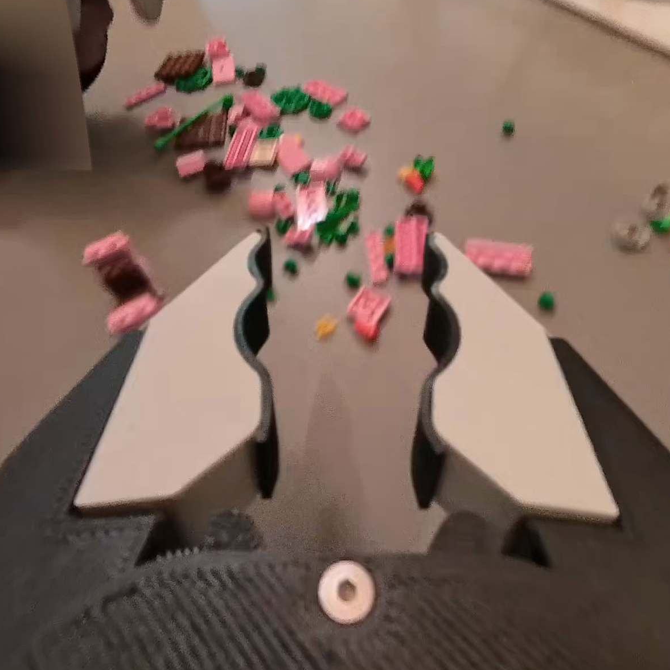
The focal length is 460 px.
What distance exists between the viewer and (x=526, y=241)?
0.232m

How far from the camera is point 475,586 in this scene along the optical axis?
0.178ft

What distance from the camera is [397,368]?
0.684ft

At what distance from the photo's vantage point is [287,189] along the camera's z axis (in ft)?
0.870

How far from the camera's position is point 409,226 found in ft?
0.765

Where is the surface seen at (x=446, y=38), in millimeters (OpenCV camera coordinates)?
(86, -231, 322)

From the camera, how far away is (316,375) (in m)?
0.211

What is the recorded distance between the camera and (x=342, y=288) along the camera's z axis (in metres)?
0.231

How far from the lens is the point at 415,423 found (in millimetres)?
196

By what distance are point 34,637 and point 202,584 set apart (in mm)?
19

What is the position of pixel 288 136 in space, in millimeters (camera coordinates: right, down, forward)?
(-30, -134, 288)

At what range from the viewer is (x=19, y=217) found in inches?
10.85

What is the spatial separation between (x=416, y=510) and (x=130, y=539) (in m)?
0.138

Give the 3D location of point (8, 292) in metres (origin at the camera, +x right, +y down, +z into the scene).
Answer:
(-0.174, -0.026, 0.250)
